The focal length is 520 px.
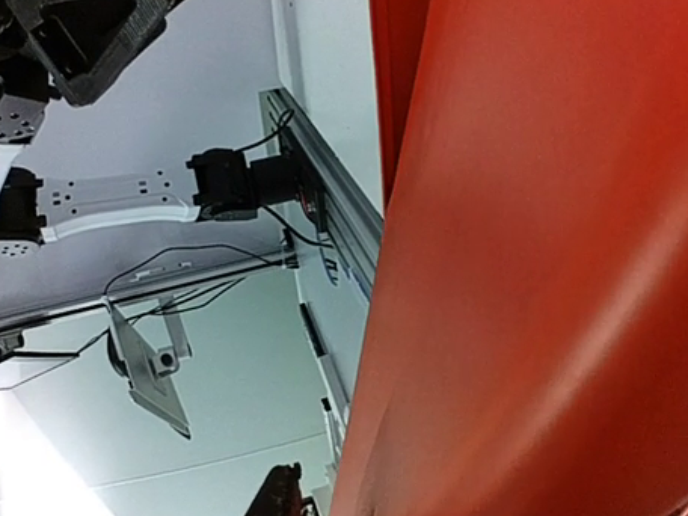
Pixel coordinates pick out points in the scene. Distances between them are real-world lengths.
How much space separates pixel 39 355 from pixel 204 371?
0.56 m

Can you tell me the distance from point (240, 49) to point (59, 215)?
15.13 inches

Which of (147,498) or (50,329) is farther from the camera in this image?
(147,498)

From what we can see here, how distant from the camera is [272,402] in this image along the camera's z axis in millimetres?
1578

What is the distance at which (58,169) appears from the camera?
748 millimetres

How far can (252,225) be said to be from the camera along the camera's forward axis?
0.93 meters

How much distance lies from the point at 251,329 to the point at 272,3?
35.58 inches

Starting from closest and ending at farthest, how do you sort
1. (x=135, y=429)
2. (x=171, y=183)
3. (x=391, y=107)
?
(x=391, y=107) < (x=171, y=183) < (x=135, y=429)

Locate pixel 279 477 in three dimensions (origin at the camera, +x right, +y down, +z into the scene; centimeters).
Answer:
(-1.1, 3.9, 8.6)

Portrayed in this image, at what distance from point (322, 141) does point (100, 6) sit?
44.1 centimetres

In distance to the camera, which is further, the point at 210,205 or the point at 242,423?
the point at 242,423

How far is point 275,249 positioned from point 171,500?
1.40m

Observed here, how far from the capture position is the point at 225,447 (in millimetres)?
1677

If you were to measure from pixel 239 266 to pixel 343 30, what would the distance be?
0.59m

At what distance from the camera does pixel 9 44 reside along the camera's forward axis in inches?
10.19

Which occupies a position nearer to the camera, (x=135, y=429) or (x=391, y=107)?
(x=391, y=107)

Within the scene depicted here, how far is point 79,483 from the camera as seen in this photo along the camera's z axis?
159.2cm

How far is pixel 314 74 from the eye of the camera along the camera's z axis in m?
0.56

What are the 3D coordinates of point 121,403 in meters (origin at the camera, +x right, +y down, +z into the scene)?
(-0.660, 0.439, 1.411)

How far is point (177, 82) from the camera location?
73.9 centimetres

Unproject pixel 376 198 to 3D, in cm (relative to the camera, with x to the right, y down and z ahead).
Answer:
(2.8, -5.2, 44.9)

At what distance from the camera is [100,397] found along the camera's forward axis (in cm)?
138.4

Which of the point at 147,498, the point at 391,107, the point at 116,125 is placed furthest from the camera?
the point at 147,498
